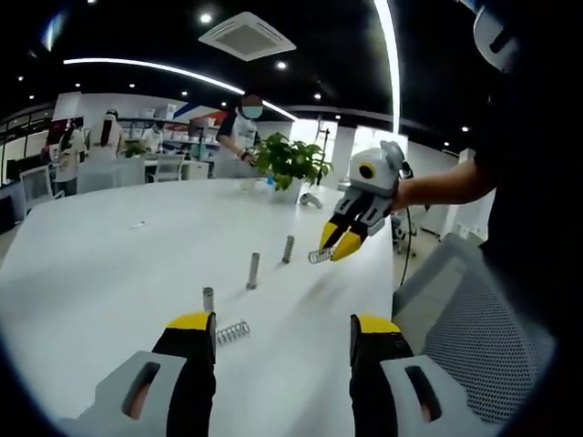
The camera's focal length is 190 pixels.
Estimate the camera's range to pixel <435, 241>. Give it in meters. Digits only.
4.006
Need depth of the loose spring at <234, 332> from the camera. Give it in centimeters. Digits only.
19.0
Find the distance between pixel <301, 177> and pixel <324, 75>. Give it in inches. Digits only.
147.3
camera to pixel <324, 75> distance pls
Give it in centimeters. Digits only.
308.7
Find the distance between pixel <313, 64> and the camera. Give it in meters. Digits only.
2.750
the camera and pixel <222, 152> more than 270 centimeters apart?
no
